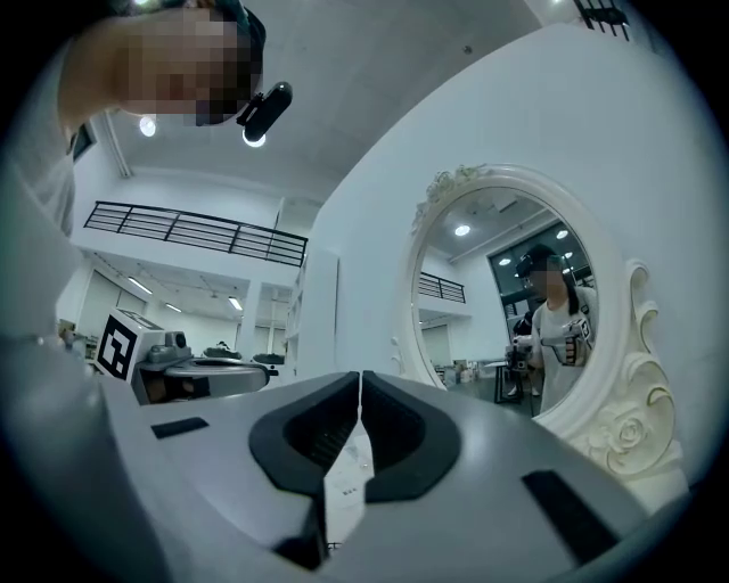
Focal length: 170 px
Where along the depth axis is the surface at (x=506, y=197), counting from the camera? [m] Roughly 0.32 m.
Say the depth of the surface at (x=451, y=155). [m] Estimated at 0.48 m.
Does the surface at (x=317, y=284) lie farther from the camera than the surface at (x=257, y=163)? No.
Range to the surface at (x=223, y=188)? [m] That's 3.44 m.
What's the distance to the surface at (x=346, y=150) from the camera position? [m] That's 3.60 m.
